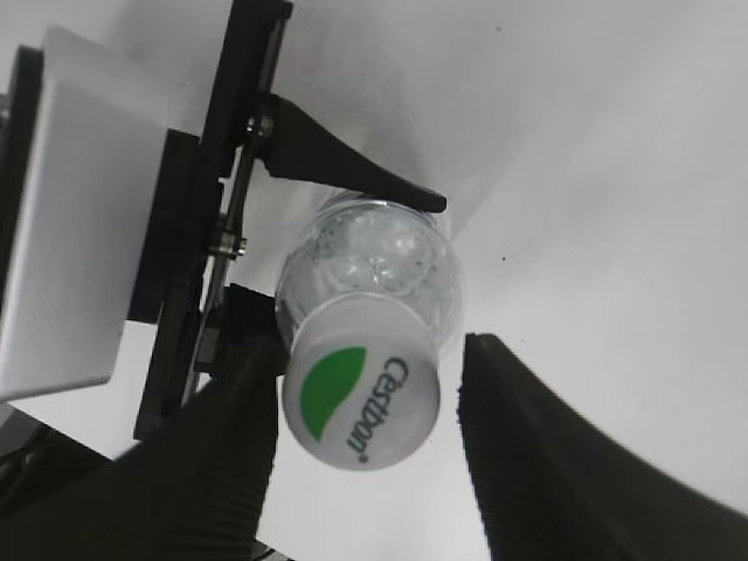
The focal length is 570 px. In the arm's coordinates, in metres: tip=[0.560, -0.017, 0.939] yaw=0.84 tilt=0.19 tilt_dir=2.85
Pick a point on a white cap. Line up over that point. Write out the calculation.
White cap: at (360, 396)
Spot straight below the gripper: (371, 379)
Offset right in the picture ≈ -0.001 m
Offset up in the picture ≈ 0.001 m
Picture right, in the arm's axes = (cos(yaw), sin(yaw)) = (cos(0.84), sin(0.84)) = (0.667, 0.745)
Picture up, in the arm's axes = (-sin(yaw), cos(yaw)) = (-0.745, 0.667)
Move = offset right * picture right + offset up * picture up = -0.001 * (0.667, 0.745) + 0.001 * (-0.745, 0.667) = (-0.001, 0.000) m
Target = tip + move = (0.560, -0.017) + (-0.001, 0.000) = (0.559, -0.017) m
Length of the move = sqrt((-0.001)^2 + 0.000^2) = 0.001 m
Lined up before the move (within 0.02 m)? 0.001 < 0.02, so yes
